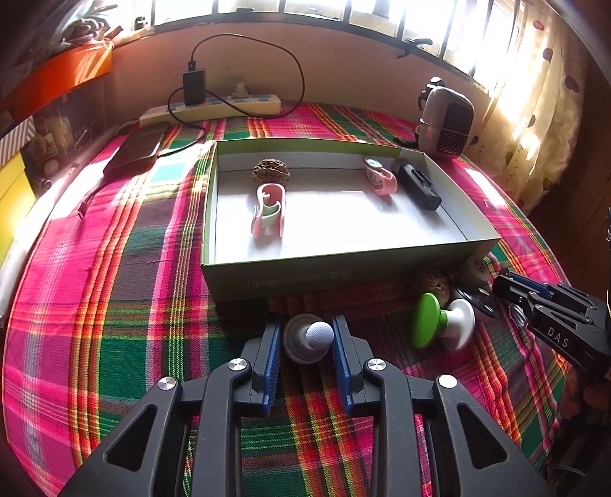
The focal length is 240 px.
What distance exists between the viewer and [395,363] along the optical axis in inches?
4.81

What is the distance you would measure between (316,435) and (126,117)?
638 mm

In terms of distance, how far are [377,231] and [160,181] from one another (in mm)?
217

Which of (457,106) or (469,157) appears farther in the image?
(469,157)

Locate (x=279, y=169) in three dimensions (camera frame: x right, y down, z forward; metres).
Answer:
(-0.021, -0.075, 0.183)

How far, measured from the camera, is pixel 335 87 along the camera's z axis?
1.426 ft

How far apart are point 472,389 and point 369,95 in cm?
60.0

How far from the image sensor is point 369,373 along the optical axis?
0.244 feet

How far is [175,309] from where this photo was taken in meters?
0.125

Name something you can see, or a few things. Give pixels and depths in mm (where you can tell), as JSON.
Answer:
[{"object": "white mesh-textured dome", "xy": [311, 337]}, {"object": "pink cable winder", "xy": [269, 210]}, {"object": "walnut", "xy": [271, 173], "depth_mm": 182}, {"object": "box", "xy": [344, 275], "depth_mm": 138}, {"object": "pink clip", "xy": [380, 178], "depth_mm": 211}]

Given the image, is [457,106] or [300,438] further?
[457,106]

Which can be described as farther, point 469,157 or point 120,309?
point 469,157

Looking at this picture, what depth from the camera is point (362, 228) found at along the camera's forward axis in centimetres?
18.9

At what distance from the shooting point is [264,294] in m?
0.135

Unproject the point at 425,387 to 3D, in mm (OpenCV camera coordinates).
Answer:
(43, 45, 67)

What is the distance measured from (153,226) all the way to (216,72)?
0.416 m

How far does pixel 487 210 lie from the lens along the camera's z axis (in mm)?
270

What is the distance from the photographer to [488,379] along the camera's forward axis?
0.380 ft
